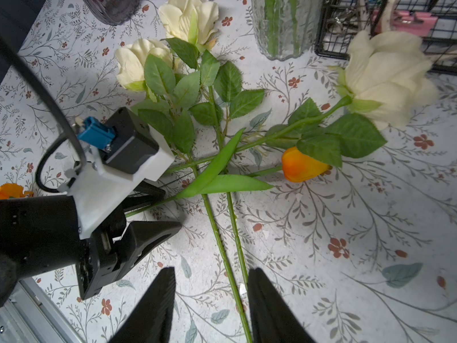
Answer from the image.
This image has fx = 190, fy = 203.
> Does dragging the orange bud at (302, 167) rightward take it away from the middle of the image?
yes
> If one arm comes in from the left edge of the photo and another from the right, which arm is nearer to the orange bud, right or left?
right
